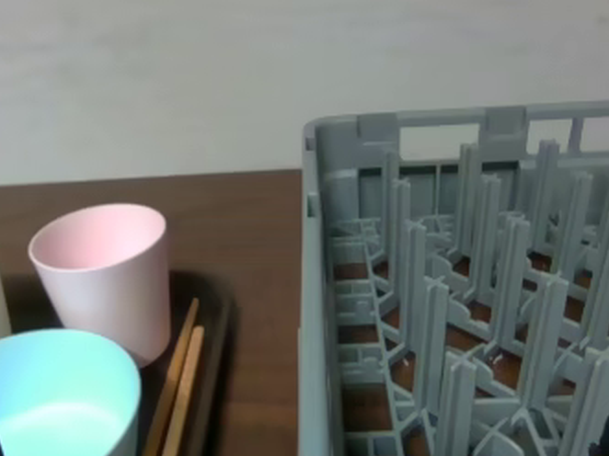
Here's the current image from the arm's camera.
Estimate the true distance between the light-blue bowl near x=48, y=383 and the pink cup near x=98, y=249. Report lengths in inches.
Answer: 3.4 inches
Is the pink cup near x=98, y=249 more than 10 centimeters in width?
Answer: no
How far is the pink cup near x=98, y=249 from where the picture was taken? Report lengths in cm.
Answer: 37.6 centimeters
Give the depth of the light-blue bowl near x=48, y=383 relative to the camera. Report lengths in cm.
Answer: 33.5 centimeters
